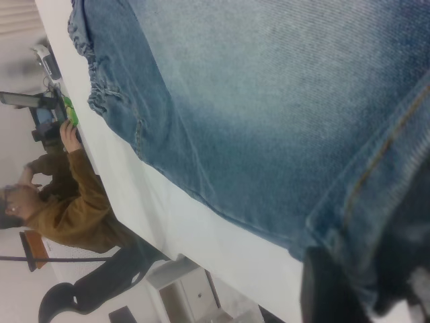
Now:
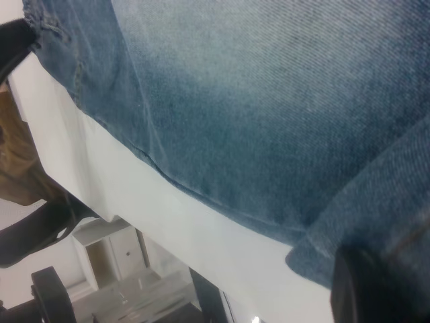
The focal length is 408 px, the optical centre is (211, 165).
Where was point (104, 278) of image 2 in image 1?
[179, 322]
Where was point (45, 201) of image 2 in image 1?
[119, 248]
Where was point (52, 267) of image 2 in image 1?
[126, 307]
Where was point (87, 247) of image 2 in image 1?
[160, 290]
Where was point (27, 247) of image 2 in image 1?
[105, 293]
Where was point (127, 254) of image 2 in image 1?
[199, 295]
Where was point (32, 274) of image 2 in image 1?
[109, 314]
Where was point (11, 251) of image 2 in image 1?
[90, 297]
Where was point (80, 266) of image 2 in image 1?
[155, 310]
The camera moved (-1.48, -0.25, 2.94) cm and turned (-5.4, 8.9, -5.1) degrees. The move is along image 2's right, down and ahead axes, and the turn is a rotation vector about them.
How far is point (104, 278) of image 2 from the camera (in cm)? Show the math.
In image 1: (179, 322)
Lens distortion: small
Without the rotation = (179, 322) rotated by (5.4, -8.9, 5.1) degrees = (104, 277)
Parallax in y = 277 − 278 = -1 px, too small to triangulate
Depth by eye ≈ 226.9 cm
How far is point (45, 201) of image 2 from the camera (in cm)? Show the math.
In image 1: (119, 248)
Lens distortion: small
Without the rotation = (119, 248) rotated by (5.4, -8.9, 5.1) degrees = (46, 200)
Parallax in x = 46 − 45 = 1 px, too small to triangulate
Depth by eye ≈ 157.2 cm
